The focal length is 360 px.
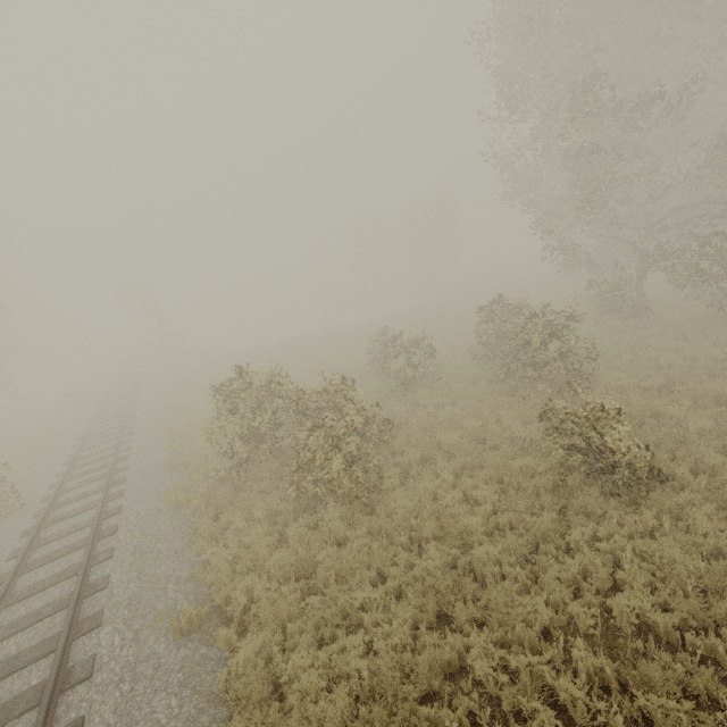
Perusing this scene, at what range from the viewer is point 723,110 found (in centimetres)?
1884

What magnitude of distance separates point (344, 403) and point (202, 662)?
6.16 m

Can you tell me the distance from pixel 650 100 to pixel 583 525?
13.8m

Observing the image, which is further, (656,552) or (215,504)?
(215,504)

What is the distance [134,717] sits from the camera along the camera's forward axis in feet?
16.8

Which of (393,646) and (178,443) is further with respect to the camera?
(178,443)

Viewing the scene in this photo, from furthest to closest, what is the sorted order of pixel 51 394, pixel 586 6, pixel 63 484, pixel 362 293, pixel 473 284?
pixel 362 293
pixel 473 284
pixel 51 394
pixel 586 6
pixel 63 484

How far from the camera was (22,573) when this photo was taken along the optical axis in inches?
331

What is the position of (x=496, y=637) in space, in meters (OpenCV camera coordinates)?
(2.02, 4.14, 5.49)

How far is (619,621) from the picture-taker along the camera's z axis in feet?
17.9

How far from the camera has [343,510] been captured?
27.3 feet

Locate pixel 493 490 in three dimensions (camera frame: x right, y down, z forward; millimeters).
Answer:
(3016, 2937, 8430)

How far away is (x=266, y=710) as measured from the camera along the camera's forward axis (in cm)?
493

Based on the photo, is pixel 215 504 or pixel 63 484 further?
pixel 63 484

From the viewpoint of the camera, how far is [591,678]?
15.8 feet

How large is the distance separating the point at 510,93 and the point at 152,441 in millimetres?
22636

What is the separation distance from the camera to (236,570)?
7664 mm

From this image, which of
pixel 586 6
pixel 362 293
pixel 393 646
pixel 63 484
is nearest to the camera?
pixel 393 646

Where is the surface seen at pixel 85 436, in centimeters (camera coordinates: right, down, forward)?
(-1276, 337, 1670)
